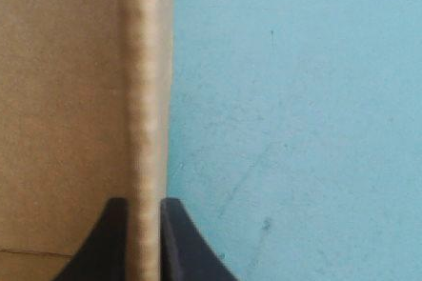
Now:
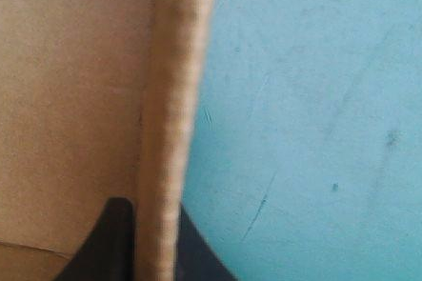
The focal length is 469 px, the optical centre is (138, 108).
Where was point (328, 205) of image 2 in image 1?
hidden
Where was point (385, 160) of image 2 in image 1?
[262, 240]
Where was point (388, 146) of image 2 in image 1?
[265, 230]
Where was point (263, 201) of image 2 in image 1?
hidden
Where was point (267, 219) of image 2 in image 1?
hidden
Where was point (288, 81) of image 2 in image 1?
[198, 171]
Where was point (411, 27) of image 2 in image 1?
[285, 148]
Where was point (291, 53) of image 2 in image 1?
[202, 153]
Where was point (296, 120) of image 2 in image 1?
[201, 200]
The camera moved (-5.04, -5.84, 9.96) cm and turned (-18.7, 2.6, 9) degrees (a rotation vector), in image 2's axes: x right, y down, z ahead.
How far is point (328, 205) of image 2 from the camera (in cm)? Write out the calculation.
In image 1: hidden, so can't triangulate
Depth: about 24.4 cm
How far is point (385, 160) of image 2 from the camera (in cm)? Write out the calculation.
In image 1: (262, 240)
Lens distortion: small
With the camera's turn undone = (262, 240) rotated by (18.7, -2.6, -9) degrees = (243, 65)
Disparity in x = 243 - 385 = -142 px
Pixels from centre = 243 - 138 = 105 px
Depth = (focal length * move right - pixels from centre * move ahead) / disparity = (469 * (-5.04) - 105 * 9.96) / (-142) = (-2363.76 - 1045.8) / (-142) = -3409.56 / (-142) = 24.0 cm
